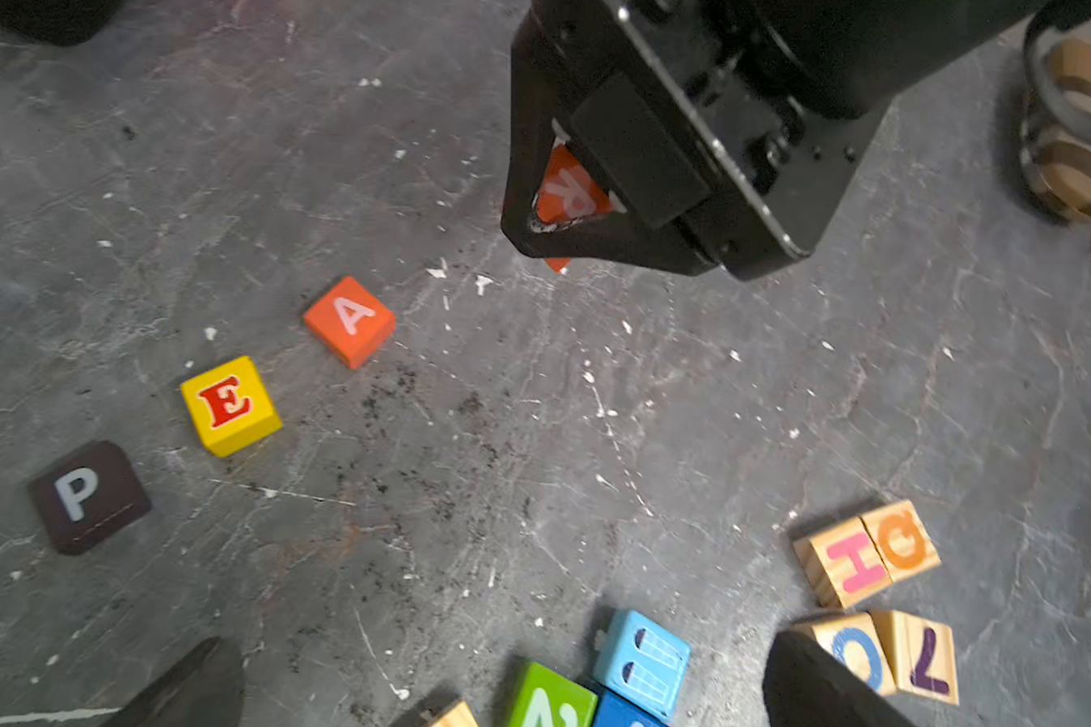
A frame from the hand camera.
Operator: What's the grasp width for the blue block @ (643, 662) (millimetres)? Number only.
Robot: 33
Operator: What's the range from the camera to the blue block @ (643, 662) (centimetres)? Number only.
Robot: 21.3
